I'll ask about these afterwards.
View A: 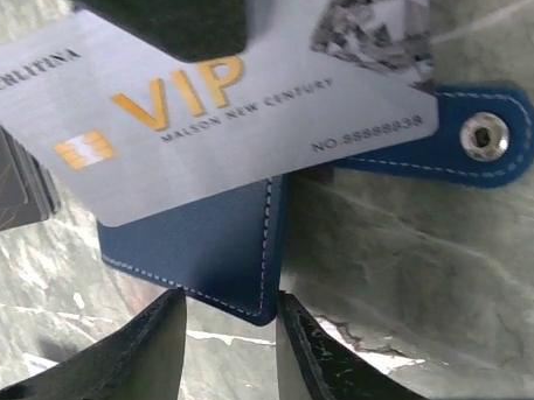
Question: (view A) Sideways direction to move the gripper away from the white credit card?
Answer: right

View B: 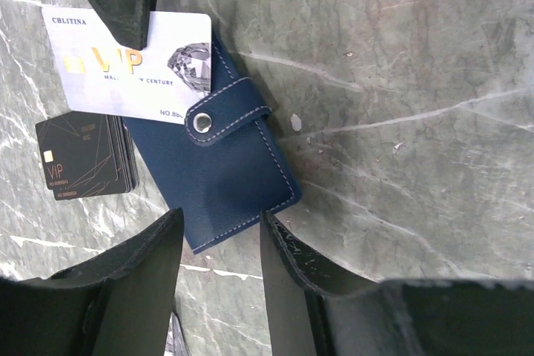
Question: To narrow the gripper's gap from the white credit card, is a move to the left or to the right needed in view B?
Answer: left

